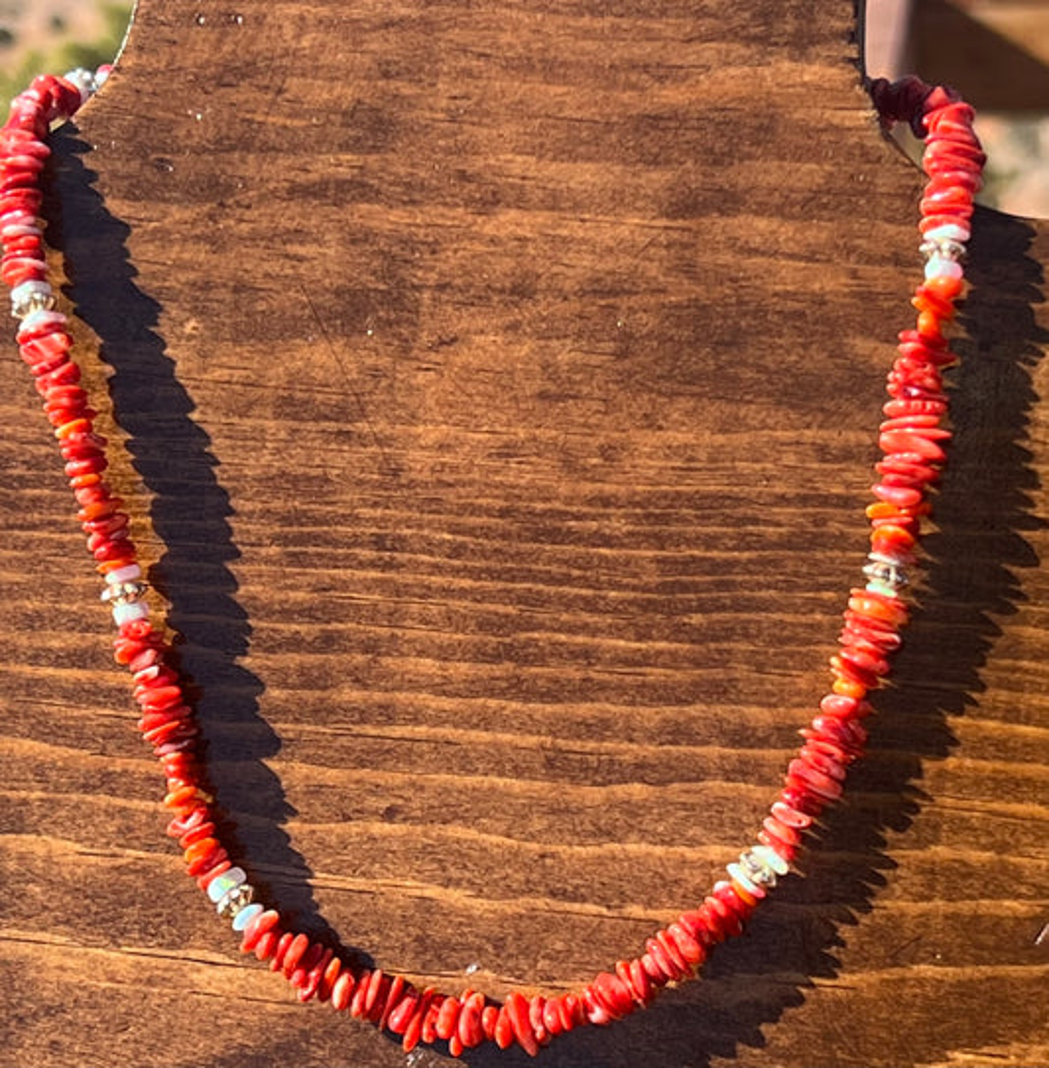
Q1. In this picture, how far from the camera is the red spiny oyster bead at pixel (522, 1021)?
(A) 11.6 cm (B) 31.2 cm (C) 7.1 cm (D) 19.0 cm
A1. B

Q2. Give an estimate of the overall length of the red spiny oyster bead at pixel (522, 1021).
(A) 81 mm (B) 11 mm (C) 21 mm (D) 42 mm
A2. B

